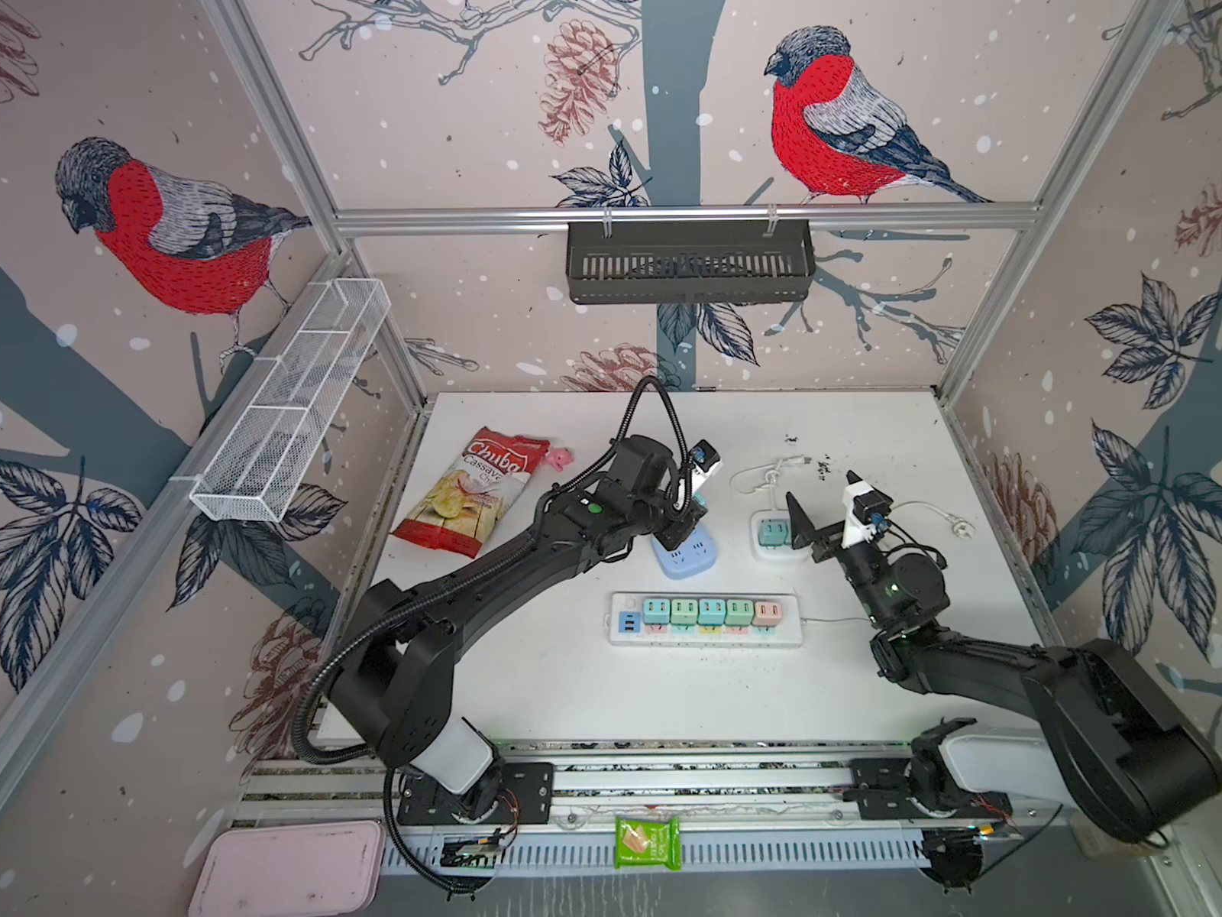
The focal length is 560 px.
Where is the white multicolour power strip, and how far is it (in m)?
(696, 620), 0.856 m
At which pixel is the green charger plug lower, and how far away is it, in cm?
(740, 613), 83.9 cm
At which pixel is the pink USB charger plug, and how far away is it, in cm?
(766, 614), 83.6 cm
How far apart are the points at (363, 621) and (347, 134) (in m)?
0.773
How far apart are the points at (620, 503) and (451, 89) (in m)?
0.671
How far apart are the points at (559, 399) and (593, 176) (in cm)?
49.1
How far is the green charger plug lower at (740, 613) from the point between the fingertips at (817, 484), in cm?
22.7
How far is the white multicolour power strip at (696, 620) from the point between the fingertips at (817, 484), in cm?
27.9
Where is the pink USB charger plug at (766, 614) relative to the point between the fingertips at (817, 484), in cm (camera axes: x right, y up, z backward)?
-6.9, -19.9, -2.6
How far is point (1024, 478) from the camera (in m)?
1.008
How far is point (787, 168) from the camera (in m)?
0.919
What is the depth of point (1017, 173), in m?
0.908
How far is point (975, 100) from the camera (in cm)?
83.2
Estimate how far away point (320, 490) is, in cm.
94.4
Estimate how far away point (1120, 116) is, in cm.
80.5
